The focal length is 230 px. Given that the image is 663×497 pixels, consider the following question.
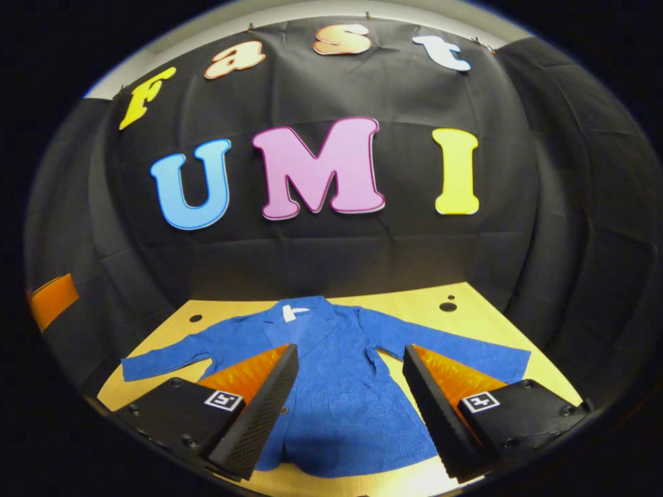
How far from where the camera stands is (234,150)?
21.74 inches

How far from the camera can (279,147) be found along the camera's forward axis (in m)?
0.55

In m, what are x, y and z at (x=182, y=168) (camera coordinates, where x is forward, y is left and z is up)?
(0.563, 0.499, 0.301)

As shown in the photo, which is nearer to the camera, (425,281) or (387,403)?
(387,403)

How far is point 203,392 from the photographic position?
62mm

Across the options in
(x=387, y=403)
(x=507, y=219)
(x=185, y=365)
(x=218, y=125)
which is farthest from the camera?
(x=507, y=219)

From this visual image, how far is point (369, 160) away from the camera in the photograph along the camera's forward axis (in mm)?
554

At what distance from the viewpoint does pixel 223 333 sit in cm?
55.5

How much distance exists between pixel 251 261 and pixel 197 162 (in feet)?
1.38

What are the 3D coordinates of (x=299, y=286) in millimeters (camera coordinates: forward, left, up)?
(736, 110, -144)

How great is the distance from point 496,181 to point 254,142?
0.78 metres

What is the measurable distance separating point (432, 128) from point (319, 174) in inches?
14.98

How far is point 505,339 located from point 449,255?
0.38 meters

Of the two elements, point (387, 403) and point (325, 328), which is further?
point (325, 328)

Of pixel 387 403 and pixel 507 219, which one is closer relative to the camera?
pixel 387 403

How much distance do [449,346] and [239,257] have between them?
68.7 cm

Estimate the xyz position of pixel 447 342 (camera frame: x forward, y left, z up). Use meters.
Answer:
(0.433, -0.277, -0.258)

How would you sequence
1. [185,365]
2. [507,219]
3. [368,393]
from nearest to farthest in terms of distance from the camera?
[368,393], [185,365], [507,219]

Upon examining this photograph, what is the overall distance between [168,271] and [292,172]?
68.0cm

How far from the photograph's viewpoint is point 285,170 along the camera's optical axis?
0.57 m

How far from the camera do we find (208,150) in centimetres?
54.7

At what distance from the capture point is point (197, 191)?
597 mm

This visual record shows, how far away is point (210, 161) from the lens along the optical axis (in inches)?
22.05
